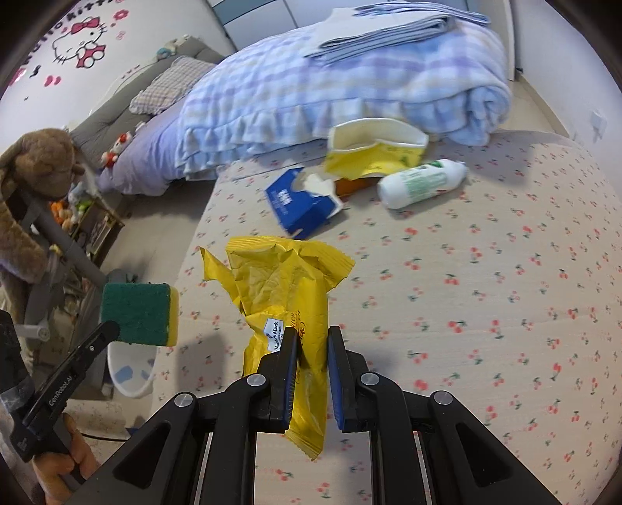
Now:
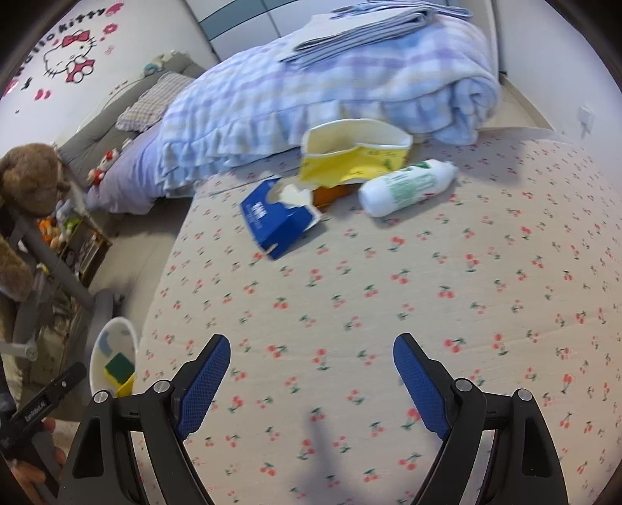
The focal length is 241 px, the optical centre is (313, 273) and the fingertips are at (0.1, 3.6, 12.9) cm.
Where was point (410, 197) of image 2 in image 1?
[424, 193]
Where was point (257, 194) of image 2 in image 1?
[282, 182]
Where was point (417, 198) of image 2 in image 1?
[430, 194]
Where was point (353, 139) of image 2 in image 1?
[374, 136]
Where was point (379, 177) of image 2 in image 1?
[396, 173]
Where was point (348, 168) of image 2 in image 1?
[368, 162]
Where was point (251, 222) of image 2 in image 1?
[277, 207]
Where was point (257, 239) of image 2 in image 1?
[283, 223]
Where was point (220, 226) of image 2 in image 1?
[245, 210]
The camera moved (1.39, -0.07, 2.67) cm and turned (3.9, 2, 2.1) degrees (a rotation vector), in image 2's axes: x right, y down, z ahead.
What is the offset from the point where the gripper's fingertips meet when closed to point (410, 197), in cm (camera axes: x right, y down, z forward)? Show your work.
In image 1: (424, 193)
Lens distortion: too large to triangulate
Depth ≈ 21.8 cm
Right of the camera ≈ 9.8 cm
Down from the camera ≈ -7.6 cm
From the fingertips = (right, down, depth) − fingertips = (9.8, -7.6, 21.8) − (0.1, 3.6, 12.9) = (9.7, -11.2, 8.9) cm
If I closed now, would that point be between the fingertips? no
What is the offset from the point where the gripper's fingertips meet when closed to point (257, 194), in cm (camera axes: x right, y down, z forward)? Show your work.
In image 1: (282, 182)
Lens distortion: too large to triangulate
Depth ≈ 28.3 cm
Right of the camera ≈ -6.9 cm
Down from the camera ≈ -9.8 cm
From the fingertips = (right, down, depth) − fingertips = (-6.9, -9.8, 28.3) − (0.1, 3.6, 12.9) = (-7.0, -13.4, 15.4) cm
If I closed now, would that point be between the fingertips? no
